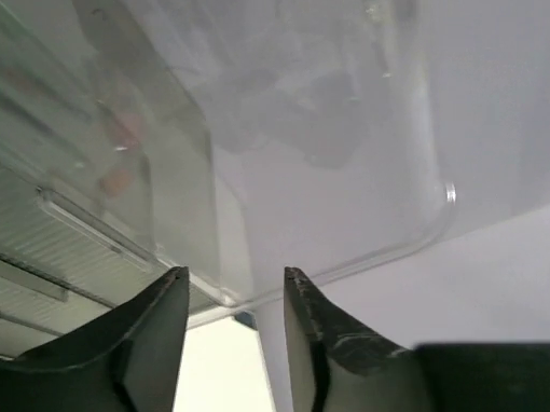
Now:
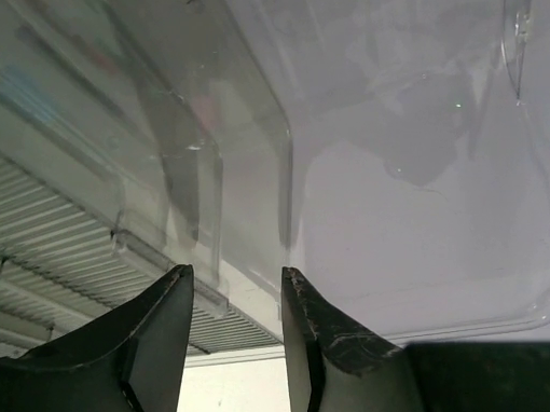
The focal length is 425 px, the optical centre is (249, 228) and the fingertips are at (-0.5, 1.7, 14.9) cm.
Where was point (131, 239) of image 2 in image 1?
[56, 197]
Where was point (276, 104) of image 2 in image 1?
[189, 99]
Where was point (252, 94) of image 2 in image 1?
[163, 90]
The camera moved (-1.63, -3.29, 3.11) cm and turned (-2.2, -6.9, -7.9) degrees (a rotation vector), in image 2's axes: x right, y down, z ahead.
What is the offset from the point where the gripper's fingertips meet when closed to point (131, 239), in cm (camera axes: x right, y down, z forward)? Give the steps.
Match in image 1: (56, 197)
Lens distortion: small
With the camera's turn undone = (56, 197) rotated by (2.2, 6.9, 7.9) degrees = (121, 161)
Parallax in y = 161 − 239 = -78 px
Pixels from centre = 161 − 228 = -67 px
Depth = (focal length × move down − pixels from centre × move ahead) ÷ parallax = (425 × (-3.29) − (-67) × 3.11) ÷ (-78) = (-1398.25 − (-208.37)) ÷ (-78) = -1189.88 ÷ (-78) = 15.3 cm
Right of the camera = (x − centre x) × depth ÷ focal length = (131 − 249) × 15.3 ÷ 425 = -4.2 cm
Down from the camera = (y − centre y) × depth ÷ focal length = (239 − 228) × 15.3 ÷ 425 = 0.4 cm
From the fingertips = (right, down, depth) − fingertips = (-4.2, 0.4, 15.3) − (-0.5, 1.7, 14.9) = (-3.7, -1.3, 0.4) cm
Between the fingers? maybe
